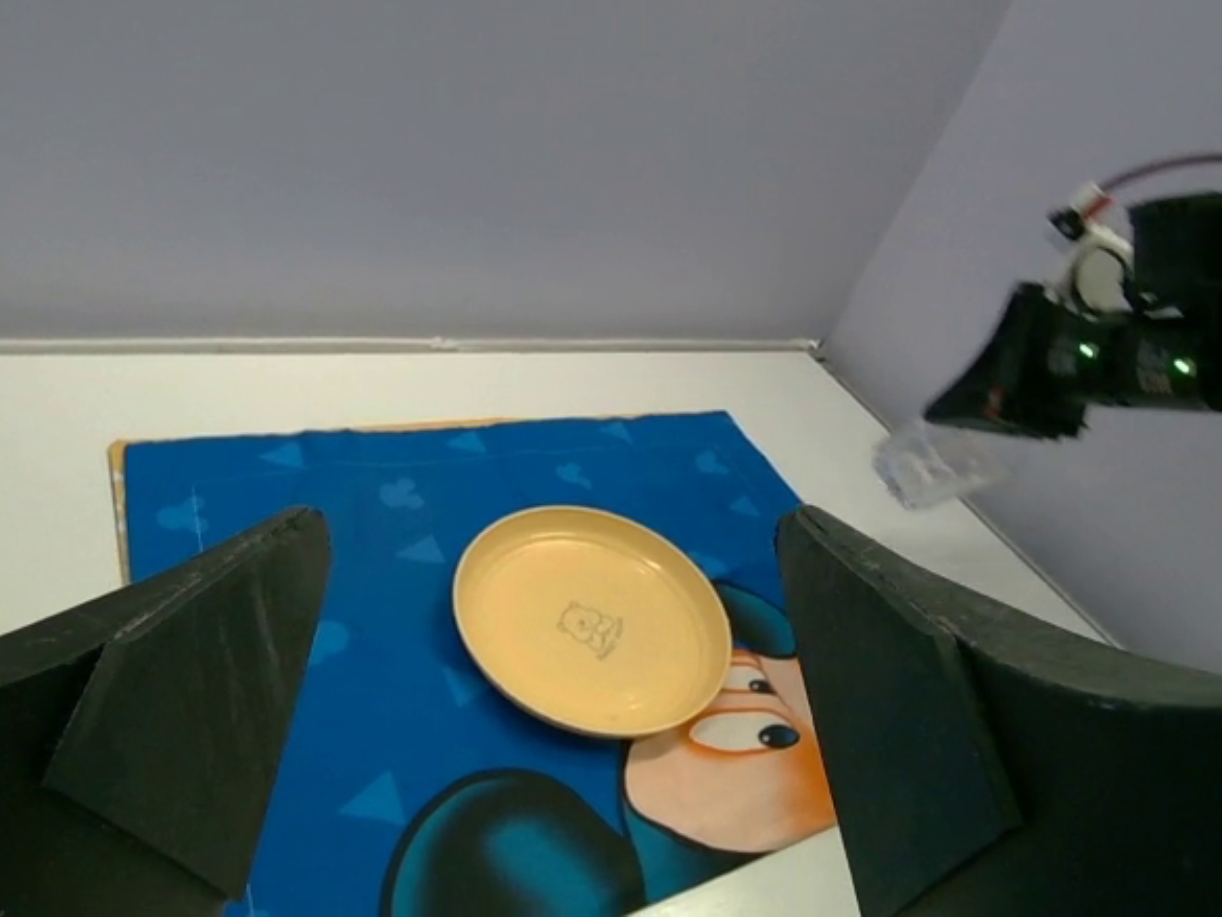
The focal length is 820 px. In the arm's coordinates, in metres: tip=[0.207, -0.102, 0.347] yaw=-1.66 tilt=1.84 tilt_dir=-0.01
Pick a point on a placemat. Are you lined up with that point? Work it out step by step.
Placemat: at (423, 801)
Going straight down, the gripper lands: below the image
Offset right in the image ≈ 0.013 m
Offset up in the image ≈ 0.136 m
Image right, in the arm's axes = (cos(yaw), sin(yaw)) = (cos(-1.66), sin(-1.66)) = (-0.089, -0.996)
Image up, in the arm's axes = (-sin(yaw), cos(yaw)) = (0.996, -0.089)
Move = offset right * image right + offset up * image up = 0.013 * (-0.089, -0.996) + 0.136 * (0.996, -0.089) = (0.134, -0.025) m
Target = tip + move = (0.207, -0.102) + (0.134, -0.025) = (0.341, -0.127) m
Length of the move = sqrt(0.134^2 + (-0.025)^2) = 0.136 m
Lined up (within 0.02 m)? 0.136 >= 0.02, so no
